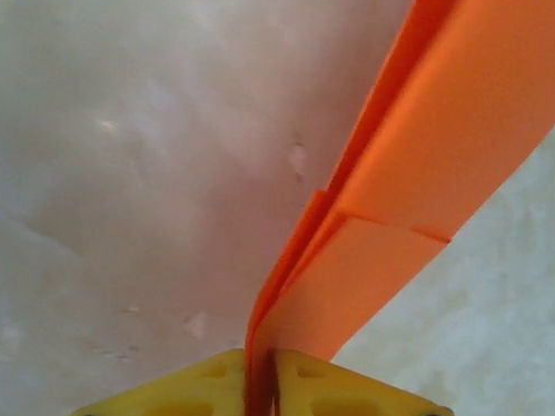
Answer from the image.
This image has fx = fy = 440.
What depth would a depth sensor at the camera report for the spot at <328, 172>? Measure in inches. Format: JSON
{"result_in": 5.1}
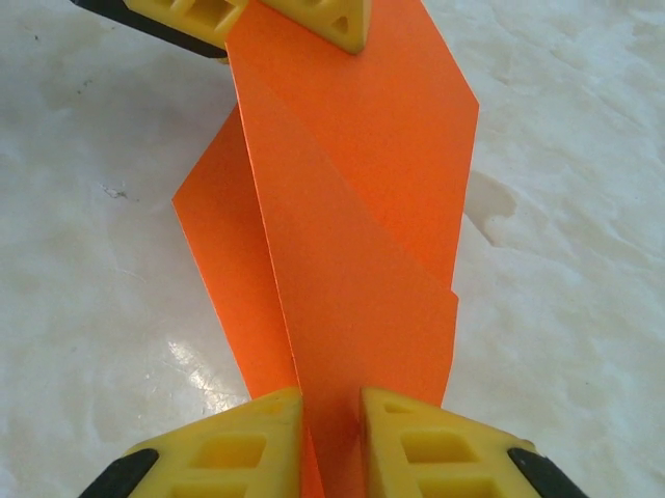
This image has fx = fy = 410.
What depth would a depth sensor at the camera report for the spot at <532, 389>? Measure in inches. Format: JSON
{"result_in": 4.8}
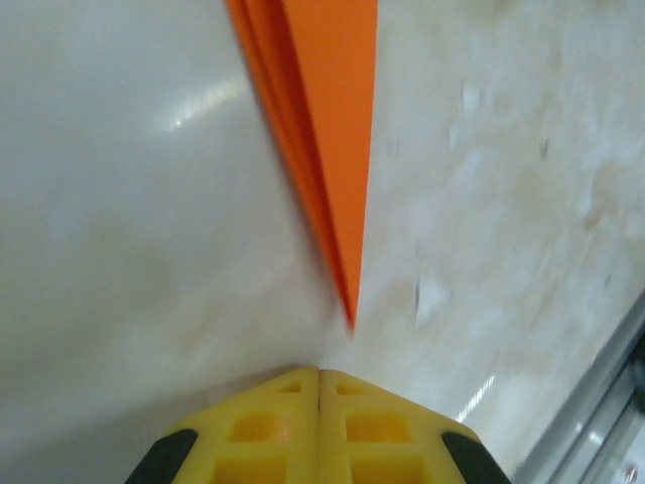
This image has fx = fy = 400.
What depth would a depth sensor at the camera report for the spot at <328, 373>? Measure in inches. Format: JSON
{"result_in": 3.4}
